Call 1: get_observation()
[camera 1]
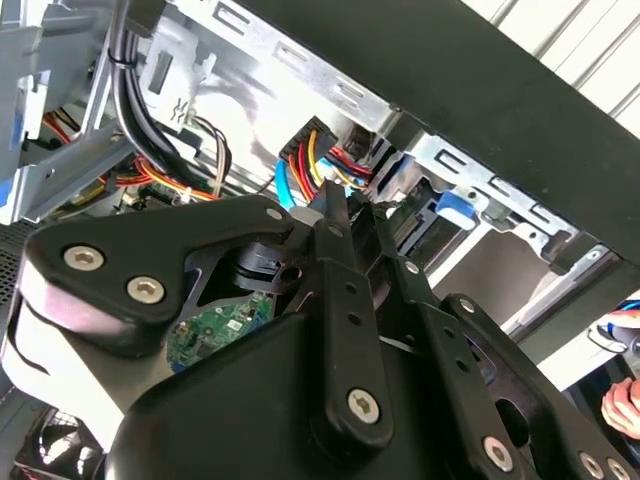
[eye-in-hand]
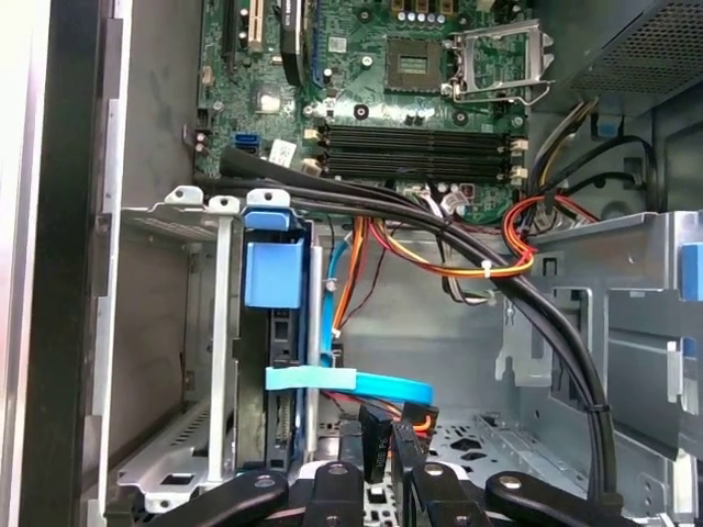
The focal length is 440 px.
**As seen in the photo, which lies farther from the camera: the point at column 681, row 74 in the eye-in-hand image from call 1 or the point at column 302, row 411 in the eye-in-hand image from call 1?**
point at column 681, row 74 in the eye-in-hand image from call 1

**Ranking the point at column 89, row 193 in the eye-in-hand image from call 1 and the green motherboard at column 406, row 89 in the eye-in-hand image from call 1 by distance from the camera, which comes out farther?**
green motherboard at column 406, row 89 in the eye-in-hand image from call 1

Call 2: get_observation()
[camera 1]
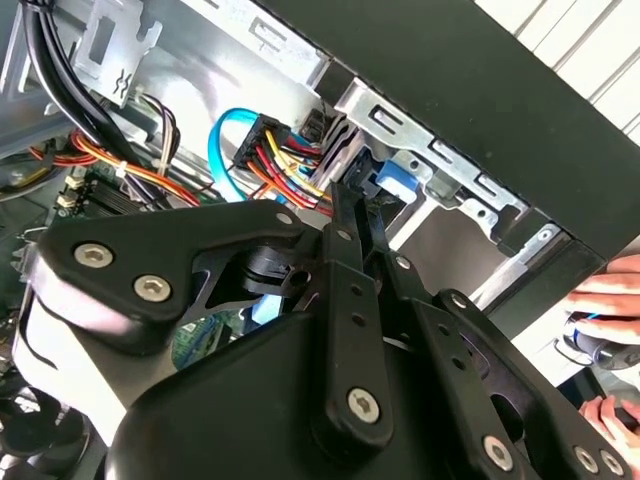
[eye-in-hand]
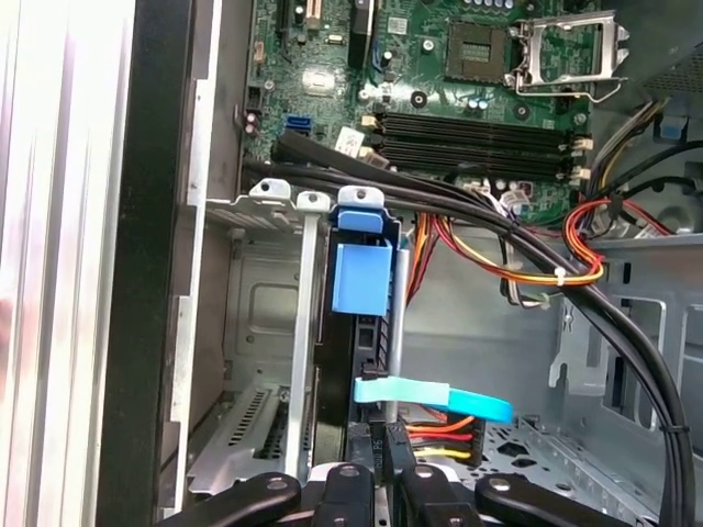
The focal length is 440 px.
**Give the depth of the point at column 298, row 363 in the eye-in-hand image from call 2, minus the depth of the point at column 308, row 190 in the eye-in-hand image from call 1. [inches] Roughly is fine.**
-3

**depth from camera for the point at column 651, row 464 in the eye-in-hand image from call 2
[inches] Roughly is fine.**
9

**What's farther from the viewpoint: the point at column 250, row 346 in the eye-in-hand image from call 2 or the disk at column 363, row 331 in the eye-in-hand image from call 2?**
point at column 250, row 346 in the eye-in-hand image from call 2

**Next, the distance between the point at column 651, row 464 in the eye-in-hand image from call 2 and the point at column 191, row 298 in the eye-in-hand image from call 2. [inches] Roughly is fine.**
10

